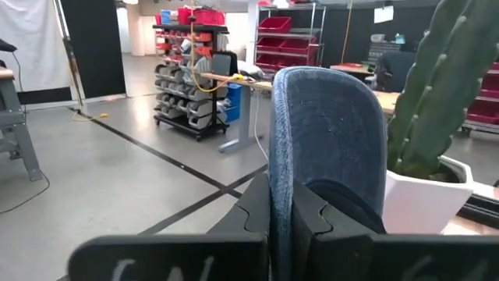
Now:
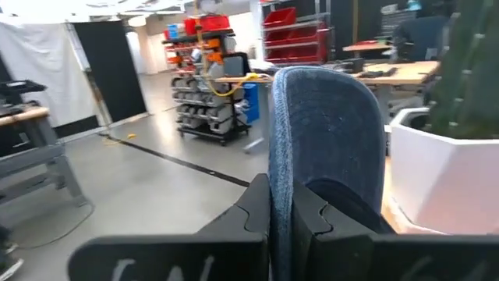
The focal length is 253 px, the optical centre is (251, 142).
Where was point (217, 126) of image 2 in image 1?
[195, 121]
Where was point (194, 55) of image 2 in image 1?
[183, 46]
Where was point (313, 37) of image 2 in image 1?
[304, 50]
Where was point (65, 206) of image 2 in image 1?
[17, 178]
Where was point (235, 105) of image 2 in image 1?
[217, 103]
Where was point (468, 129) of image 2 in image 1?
[410, 167]
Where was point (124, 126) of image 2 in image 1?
[98, 103]
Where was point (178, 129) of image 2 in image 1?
[154, 116]
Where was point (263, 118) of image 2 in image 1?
[243, 120]
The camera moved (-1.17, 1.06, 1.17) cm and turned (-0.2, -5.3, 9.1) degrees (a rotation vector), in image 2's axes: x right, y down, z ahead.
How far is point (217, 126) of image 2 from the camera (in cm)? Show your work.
In image 1: (195, 121)
Lens distortion: small
Corrected for the turn = (195, 121) rotated by (0.2, 5.3, -9.1) degrees = (216, 128)
Shift in y = 128 - 126 = 2 px, too small to triangulate
Estimated depth ≈ 306.0 cm
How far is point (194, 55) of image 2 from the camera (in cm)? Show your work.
In image 1: (183, 46)
Lens distortion: small
Corrected for the turn = (183, 46) rotated by (0.2, 5.3, -9.1) degrees = (193, 57)
Shift in y = 57 - 55 = 2 px, too small to triangulate
Estimated depth ≈ 275.8 cm
